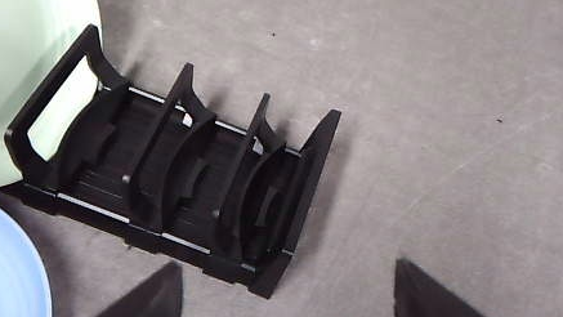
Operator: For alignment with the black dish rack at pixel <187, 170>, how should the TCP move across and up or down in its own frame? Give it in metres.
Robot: left: 0.075 and down: 0.105
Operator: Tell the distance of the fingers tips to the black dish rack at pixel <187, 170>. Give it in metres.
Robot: 0.318
